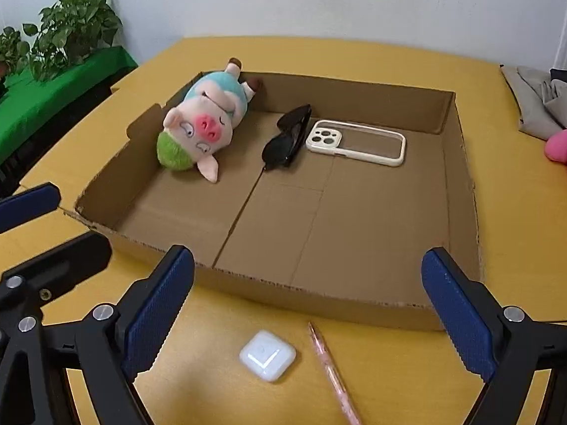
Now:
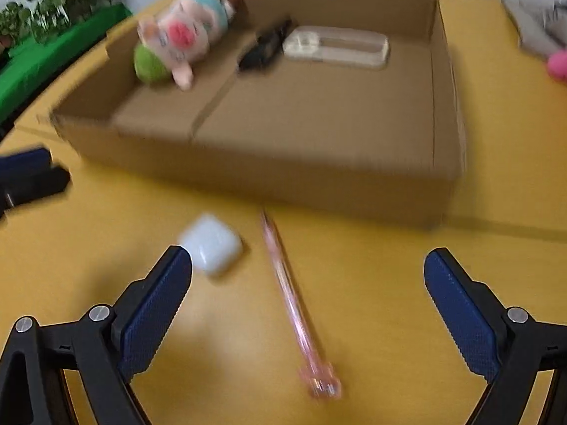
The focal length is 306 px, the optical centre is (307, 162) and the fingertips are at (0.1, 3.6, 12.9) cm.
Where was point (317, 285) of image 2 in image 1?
[360, 382]
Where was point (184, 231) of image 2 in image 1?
[244, 347]
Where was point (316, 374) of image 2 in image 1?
out of view
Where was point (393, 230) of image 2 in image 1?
[418, 335]
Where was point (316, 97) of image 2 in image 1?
[343, 202]
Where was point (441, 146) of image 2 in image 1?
[458, 254]
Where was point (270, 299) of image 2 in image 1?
[324, 395]
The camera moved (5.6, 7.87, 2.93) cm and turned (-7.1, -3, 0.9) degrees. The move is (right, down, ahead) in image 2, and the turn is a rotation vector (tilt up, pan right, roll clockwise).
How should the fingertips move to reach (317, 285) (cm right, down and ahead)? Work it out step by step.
Match in image 1: (360, 382)
Lens distortion: too large to triangulate
Depth by eye ≈ 21.3 cm
Right of the camera ≈ 0.7 cm
Down from the camera ≈ 9.1 cm
Offset = (right, down, depth) − fingertips = (0.7, 9.1, 21.3) − (0.1, 3.6, 12.9) = (0.6, 5.5, 8.4) cm
Would the fingertips close on that exact spot? no
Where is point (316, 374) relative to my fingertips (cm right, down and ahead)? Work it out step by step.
Match in image 1: out of view, so can't triangulate
Depth by eye ≈ 15.8 cm
Right of the camera ≈ 0.5 cm
Down from the camera ≈ 13.3 cm
Offset = (right, down, depth) − fingertips = (0.5, 13.3, 15.8) − (0.1, 3.6, 12.9) = (0.4, 9.7, 2.9) cm
Would the fingertips close on that exact spot? no
